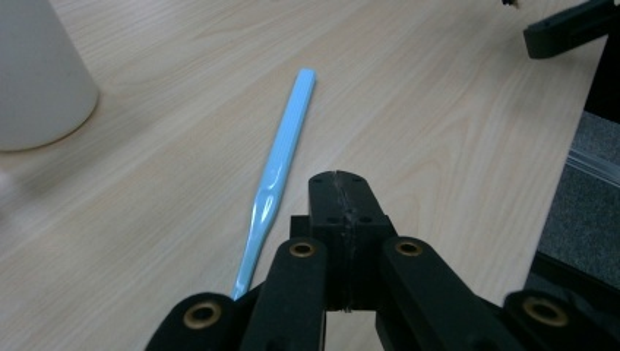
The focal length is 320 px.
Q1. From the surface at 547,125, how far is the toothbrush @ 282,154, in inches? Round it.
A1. 7 inches

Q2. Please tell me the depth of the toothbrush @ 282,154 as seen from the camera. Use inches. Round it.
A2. 7 inches

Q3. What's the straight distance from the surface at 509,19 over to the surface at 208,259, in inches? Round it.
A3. 13 inches

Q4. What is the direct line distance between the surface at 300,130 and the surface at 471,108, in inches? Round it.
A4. 5 inches

